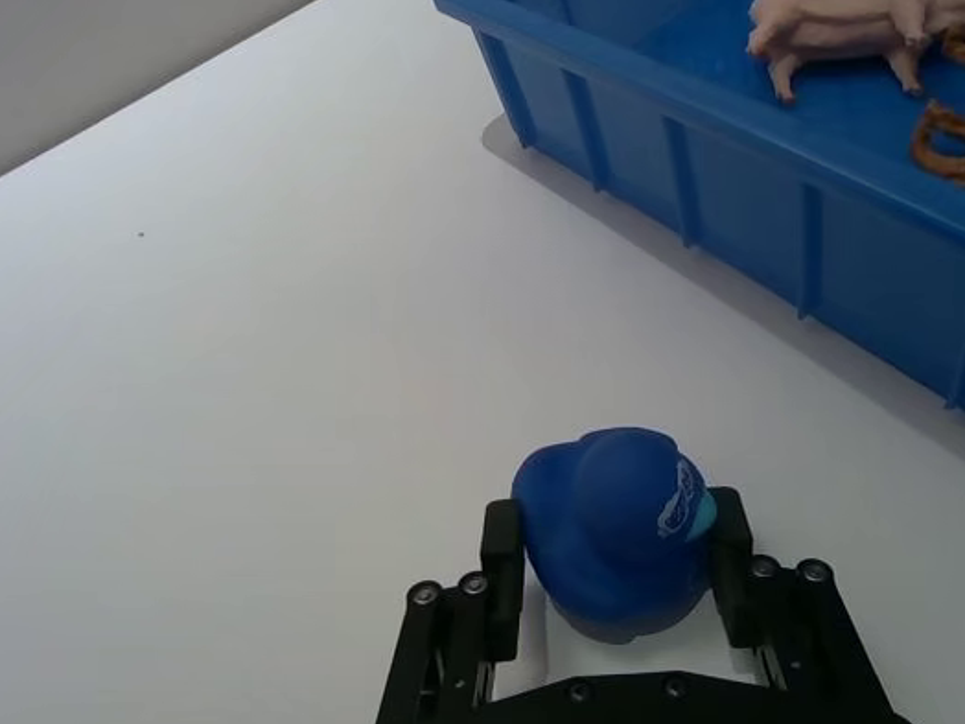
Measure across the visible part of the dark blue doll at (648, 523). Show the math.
Actual size: about 4.5 cm
Endpoints: (530, 562), (713, 503)
Size in pixels = sqrt((713 - 530)^2 + (562 - 503)^2) = 192 px
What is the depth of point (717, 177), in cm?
20.5
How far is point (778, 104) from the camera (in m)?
0.280
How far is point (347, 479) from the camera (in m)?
0.215
